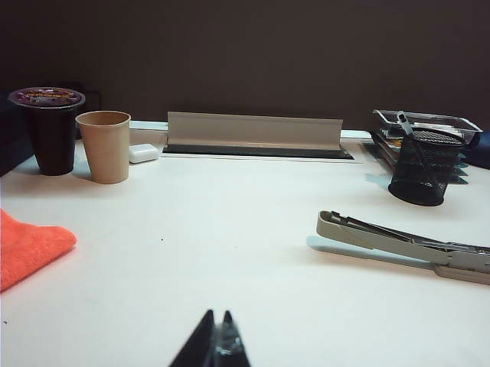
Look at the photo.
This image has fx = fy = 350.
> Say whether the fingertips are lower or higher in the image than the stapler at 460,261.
Lower.
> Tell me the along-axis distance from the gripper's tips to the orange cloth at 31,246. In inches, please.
8.1 in.
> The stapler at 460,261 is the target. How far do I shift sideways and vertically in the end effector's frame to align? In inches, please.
9.2 in right, 7.0 in down.
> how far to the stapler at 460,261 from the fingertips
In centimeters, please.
37.3 cm.
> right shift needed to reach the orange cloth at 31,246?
Nope.
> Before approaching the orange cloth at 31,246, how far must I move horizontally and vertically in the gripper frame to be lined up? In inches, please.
8.3 in left, 5.6 in down.
